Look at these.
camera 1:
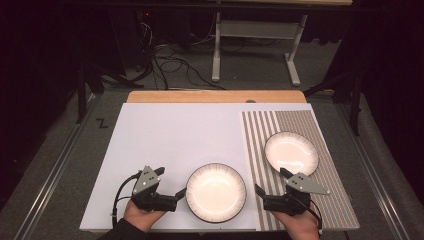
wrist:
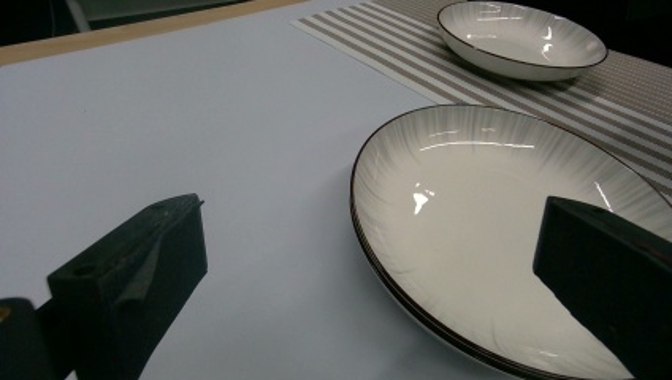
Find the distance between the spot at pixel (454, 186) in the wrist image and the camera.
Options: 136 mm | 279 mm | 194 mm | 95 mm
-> 279 mm
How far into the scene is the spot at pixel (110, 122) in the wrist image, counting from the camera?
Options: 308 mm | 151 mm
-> 308 mm
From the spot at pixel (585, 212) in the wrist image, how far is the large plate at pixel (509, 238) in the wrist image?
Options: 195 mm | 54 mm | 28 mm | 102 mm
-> 195 mm
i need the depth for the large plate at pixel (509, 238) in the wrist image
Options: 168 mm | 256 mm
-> 256 mm
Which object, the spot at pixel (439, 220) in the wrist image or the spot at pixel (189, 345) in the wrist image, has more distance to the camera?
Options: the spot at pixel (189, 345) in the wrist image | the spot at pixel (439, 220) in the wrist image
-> the spot at pixel (439, 220) in the wrist image
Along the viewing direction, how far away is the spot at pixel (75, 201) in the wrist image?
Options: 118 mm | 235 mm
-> 235 mm
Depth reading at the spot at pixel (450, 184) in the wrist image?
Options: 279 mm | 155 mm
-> 279 mm
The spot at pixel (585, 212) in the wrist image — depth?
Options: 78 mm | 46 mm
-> 78 mm
